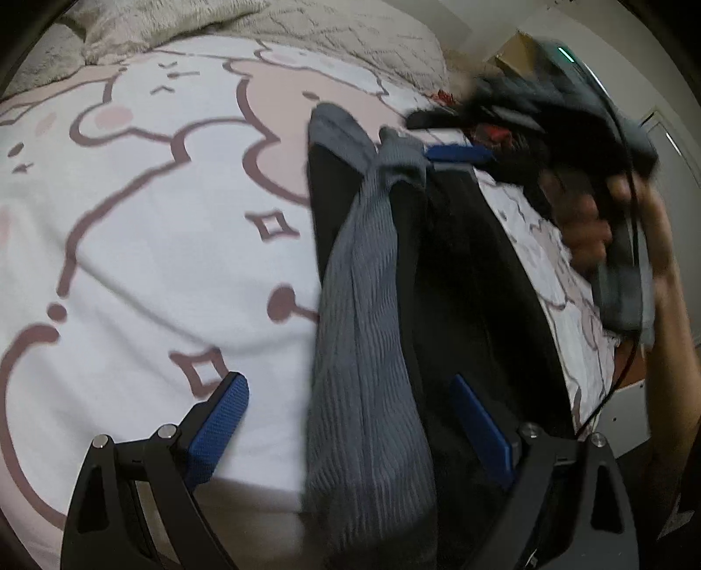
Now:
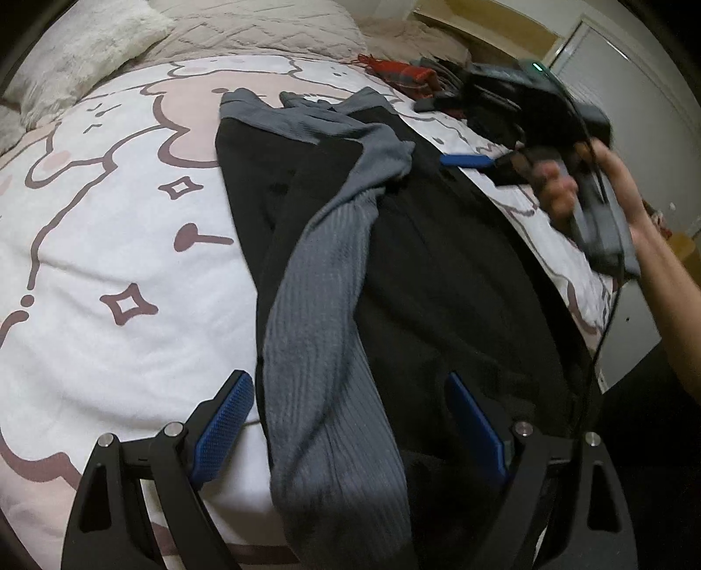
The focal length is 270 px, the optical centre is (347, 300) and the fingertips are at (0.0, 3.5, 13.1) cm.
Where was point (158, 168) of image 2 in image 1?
[242, 183]
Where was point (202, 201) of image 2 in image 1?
[298, 256]
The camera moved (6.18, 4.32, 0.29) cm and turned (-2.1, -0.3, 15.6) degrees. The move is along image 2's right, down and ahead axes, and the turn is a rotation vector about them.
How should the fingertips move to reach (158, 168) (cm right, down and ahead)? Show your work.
In image 1: (242, 183)
Lens distortion: too large to triangulate
Depth ≈ 15.9 cm
Right of the camera ≈ -15.4 cm
Down from the camera ≈ -10.7 cm
Offset = (right, down, depth) − fingertips = (-15.4, -10.7, 15.9) − (0.0, 3.5, 13.1) = (-15.4, -14.2, 2.8) cm
If I closed now, would that point be between the fingertips? no
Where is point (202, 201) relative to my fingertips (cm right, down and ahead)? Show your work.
In image 1: (298, 256)
Lens distortion: too large to triangulate
Depth ≈ 15.6 cm
Right of the camera ≈ -9.9 cm
Down from the camera ≈ -6.7 cm
Offset = (right, down, depth) − fingertips = (-9.9, -6.7, 15.6) − (0.0, 3.5, 13.1) = (-9.9, -10.2, 2.5) cm
If I closed now, would that point be between the fingertips? no
